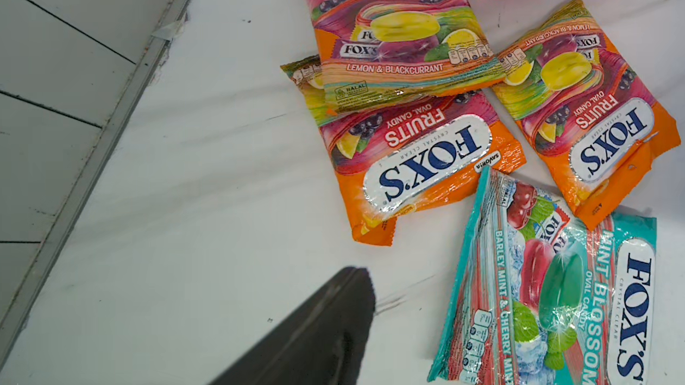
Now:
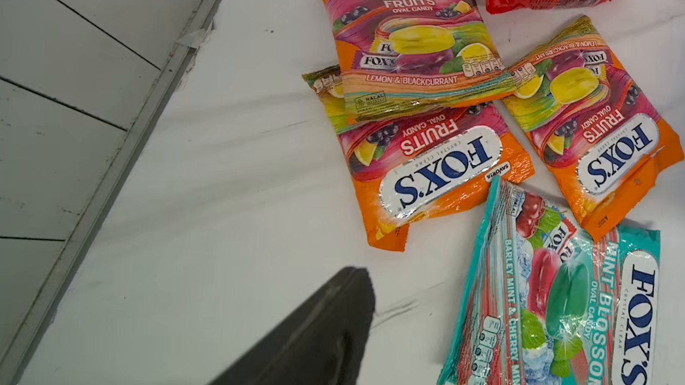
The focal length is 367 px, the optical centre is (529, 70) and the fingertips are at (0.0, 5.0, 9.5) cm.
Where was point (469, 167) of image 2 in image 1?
[457, 157]
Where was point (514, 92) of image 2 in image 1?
[503, 79]
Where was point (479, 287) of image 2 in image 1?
[469, 280]
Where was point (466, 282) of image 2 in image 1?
[456, 276]
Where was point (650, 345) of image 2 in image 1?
[647, 334]
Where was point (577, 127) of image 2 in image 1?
[569, 114]
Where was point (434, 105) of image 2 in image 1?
[419, 94]
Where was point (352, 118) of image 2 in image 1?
[333, 110]
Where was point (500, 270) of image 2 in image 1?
[490, 262]
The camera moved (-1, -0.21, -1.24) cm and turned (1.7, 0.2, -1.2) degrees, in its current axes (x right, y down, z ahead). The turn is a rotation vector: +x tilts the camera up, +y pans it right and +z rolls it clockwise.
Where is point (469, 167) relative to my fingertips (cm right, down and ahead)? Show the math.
Match in image 1: (457, 157)
Lens distortion: small
Without the rotation = (457, 157) rotated by (-1.7, -0.2, 1.2) degrees = (453, 167)
Disparity in x = 453 - 469 = -16 px
Pixels from centre = 453 - 529 = -76 px
Depth = (focal length × move right - pixels from centre × move ahead) / disparity = (367 × (-1) - (-76) × (-1.24)) / (-16) = (-367 - 94.24) / (-16) = -461.24 / (-16) = 28.8 cm
Right of the camera ≈ -4.8 cm
Down from the camera ≈ 7.1 cm
Offset = (right, down, depth) - fingertips = (-4.8, 7.1, 28.8) - (0.0, 5.0, 9.5) = (-4.8, 2.1, 19.3) cm
Between the fingers? no
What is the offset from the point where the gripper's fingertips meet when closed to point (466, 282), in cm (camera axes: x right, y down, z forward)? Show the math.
Match in image 1: (456, 276)
Lens distortion: small
Without the rotation = (456, 276) rotated by (-1.7, -0.2, 1.2) degrees = (449, 289)
Disparity in x = 449 - 466 = -17 px
Pixels from centre = 449 - 529 = -80 px
Depth = (focal length × move right - pixels from centre × move ahead) / disparity = (367 × (-1) - (-80) × (-1.24)) / (-17) = (-367 - 99.2) / (-17) = -466.2 / (-17) = 27.4 cm
Right of the camera ≈ -4.8 cm
Down from the camera ≈ 14.8 cm
Offset = (right, down, depth) - fingertips = (-4.8, 14.8, 27.4) - (0.0, 5.0, 9.5) = (-4.8, 9.8, 17.9) cm
Between the fingers? no
